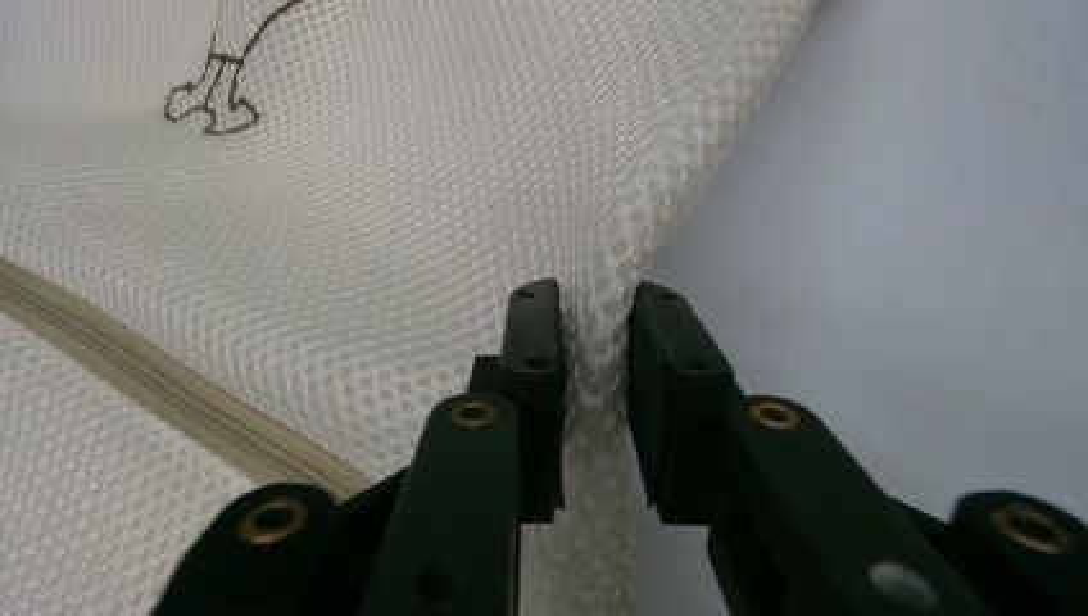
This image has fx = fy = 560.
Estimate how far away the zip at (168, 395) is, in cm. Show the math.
Actual span ≈ 1.3 cm
Opposite edges: (156, 415), (186, 368)
Span in the image = √((186 - 156)² + (415 - 368)²) = 56 px
Depth = focal length · actual span / span in the image = 560 · 1.3 / 56 = 13.0 cm
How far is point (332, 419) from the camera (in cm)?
11.2
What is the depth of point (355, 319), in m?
0.13
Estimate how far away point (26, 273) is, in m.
0.17
